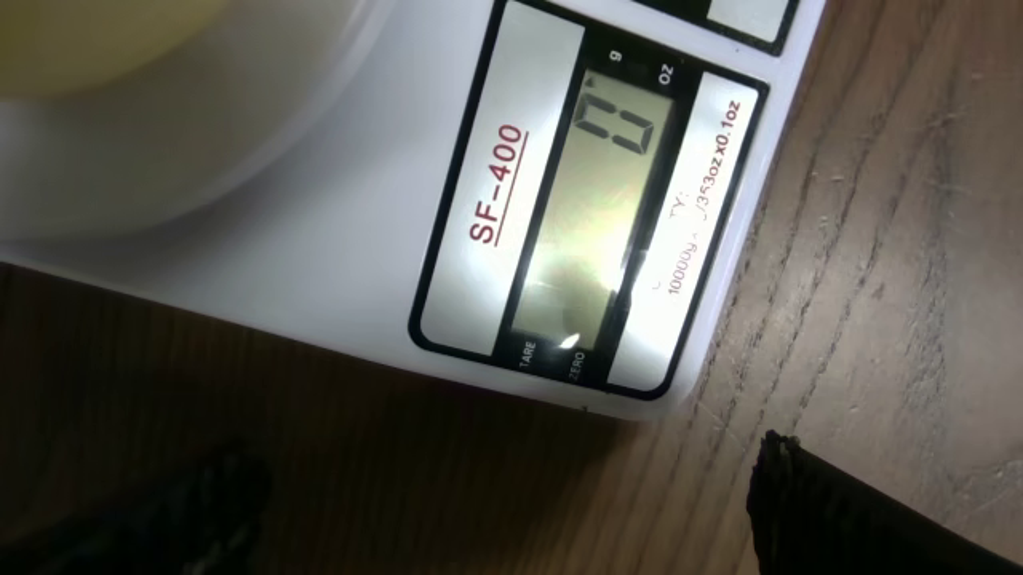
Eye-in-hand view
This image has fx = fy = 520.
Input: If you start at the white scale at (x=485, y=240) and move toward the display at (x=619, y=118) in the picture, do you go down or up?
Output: up
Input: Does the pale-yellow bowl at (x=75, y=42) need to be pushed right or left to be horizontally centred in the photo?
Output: right
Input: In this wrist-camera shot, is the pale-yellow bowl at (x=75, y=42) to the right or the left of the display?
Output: left
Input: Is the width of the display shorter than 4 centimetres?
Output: yes
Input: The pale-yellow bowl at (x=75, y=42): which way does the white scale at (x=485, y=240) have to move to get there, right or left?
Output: left
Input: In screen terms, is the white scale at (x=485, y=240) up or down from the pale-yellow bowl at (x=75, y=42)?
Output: down
